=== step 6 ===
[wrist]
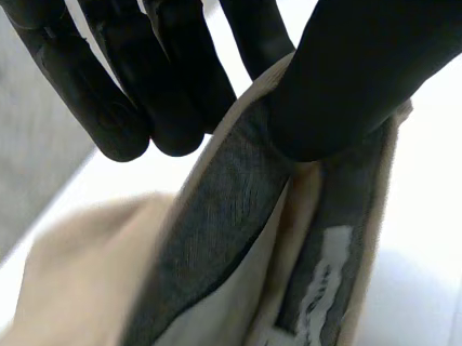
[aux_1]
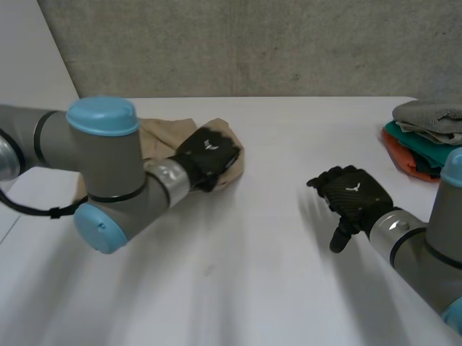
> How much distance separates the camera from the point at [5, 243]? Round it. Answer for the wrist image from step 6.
0.55 metres
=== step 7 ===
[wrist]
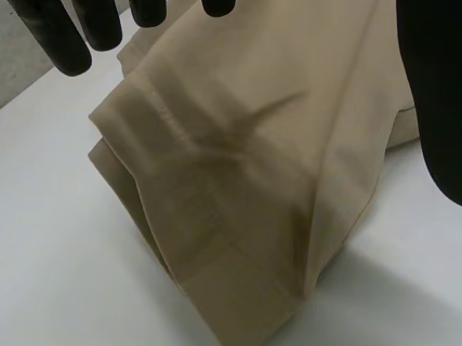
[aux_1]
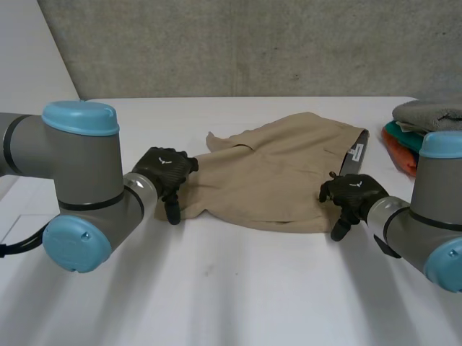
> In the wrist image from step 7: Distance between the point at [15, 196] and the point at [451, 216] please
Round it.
0.35 metres
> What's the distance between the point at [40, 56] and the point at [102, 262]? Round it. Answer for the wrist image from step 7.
0.43 metres
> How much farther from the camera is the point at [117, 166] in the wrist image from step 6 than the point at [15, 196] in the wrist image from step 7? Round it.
0.16 metres
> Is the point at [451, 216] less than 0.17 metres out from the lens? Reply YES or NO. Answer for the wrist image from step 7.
NO
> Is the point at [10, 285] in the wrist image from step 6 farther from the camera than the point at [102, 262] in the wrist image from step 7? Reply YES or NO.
YES
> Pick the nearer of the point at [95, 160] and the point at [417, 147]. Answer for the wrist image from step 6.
The point at [417, 147]
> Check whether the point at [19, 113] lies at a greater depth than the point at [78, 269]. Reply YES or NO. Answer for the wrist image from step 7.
YES
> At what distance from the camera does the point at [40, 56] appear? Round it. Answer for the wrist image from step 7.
0.59 metres
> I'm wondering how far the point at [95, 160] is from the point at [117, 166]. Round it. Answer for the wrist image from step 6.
0.09 metres
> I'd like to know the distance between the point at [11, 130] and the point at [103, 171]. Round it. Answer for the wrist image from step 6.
0.14 metres
